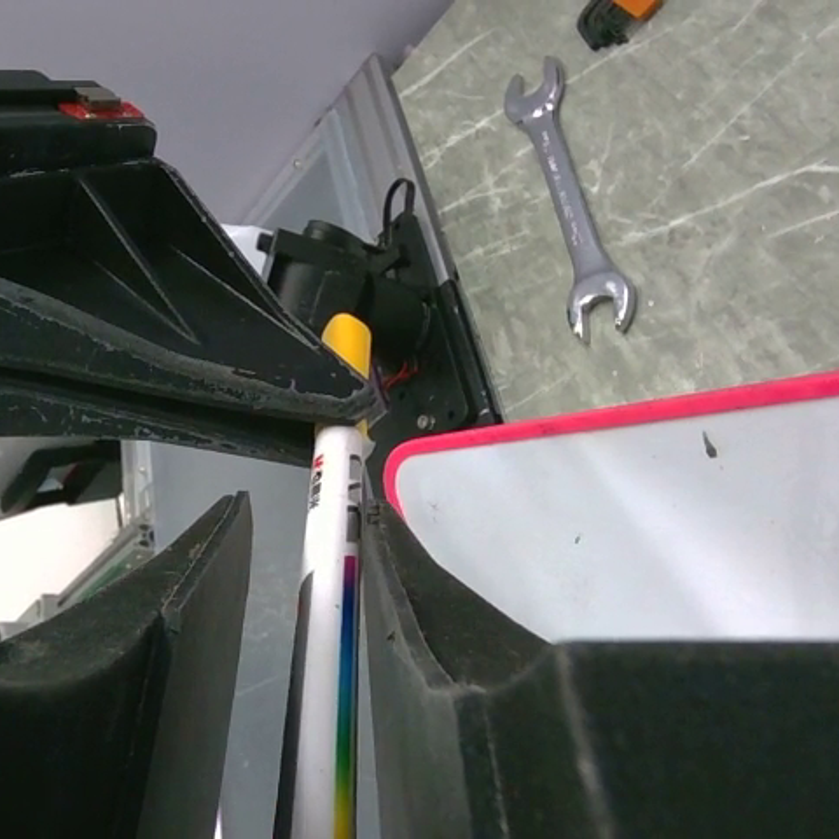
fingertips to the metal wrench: 14.3 inches
